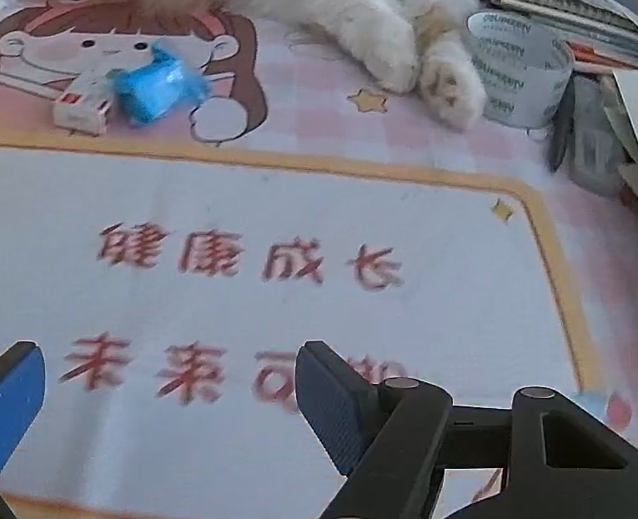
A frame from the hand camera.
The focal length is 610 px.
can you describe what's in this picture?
a gripper hovers over a cartoon-printed mat with chinese characters on it, with a small white box, a crumpled blue item, a furry paw and some clutter near the top.
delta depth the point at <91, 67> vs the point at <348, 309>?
10 cm farther.
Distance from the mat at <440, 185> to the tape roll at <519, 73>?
Best guess: 10 cm.
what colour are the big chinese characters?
red
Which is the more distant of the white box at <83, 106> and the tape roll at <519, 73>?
The tape roll lies farther out.
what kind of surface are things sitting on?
a printed cloth or mat with a cartoon girl
